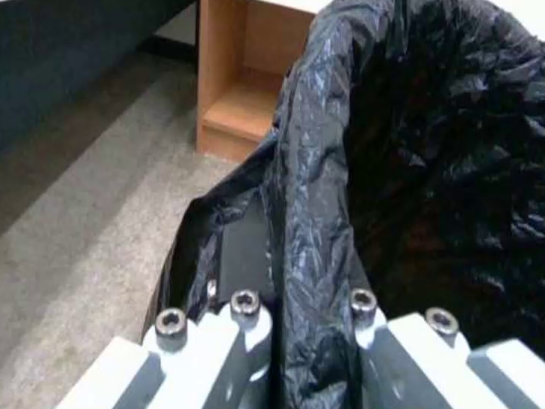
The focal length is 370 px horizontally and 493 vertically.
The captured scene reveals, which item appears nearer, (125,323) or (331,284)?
(331,284)

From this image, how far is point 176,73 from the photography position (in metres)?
1.090

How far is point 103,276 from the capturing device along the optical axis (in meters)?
0.571

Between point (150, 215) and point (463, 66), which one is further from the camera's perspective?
point (150, 215)

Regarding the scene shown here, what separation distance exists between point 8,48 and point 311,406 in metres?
0.476

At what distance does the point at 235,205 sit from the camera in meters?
0.139

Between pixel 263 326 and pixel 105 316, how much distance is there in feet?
1.663

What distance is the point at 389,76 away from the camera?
0.548 feet

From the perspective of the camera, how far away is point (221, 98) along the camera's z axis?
0.880m

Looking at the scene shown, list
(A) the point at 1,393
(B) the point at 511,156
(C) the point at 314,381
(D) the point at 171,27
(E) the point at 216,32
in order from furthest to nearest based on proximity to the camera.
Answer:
(D) the point at 171,27
(E) the point at 216,32
(A) the point at 1,393
(B) the point at 511,156
(C) the point at 314,381

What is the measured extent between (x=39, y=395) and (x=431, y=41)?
50.7 cm

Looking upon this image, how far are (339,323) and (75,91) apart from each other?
1.863 ft

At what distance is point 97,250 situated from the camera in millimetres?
603

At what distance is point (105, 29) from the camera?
0.578m

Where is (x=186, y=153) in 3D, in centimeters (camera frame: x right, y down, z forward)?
(-19.6, -8.6, 82.7)

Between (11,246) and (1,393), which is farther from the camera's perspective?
(11,246)

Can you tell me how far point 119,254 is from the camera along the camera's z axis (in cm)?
60.6

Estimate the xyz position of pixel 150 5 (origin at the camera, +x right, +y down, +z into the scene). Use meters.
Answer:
(-0.238, -0.291, 0.710)

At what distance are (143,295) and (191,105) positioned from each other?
20.41 inches

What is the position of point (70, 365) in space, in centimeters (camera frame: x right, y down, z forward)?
(-26.8, 16.0, 46.7)

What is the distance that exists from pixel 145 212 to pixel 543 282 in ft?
1.998

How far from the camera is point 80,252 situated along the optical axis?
594 millimetres

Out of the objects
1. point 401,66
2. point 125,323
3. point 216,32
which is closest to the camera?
point 401,66
